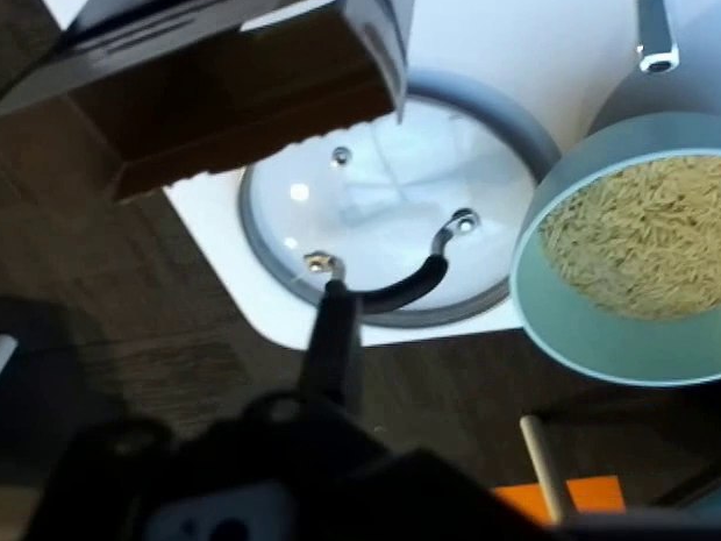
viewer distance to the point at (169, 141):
255 mm
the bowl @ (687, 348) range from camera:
431 mm
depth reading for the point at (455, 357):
1474 mm
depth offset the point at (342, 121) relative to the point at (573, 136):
-183 mm
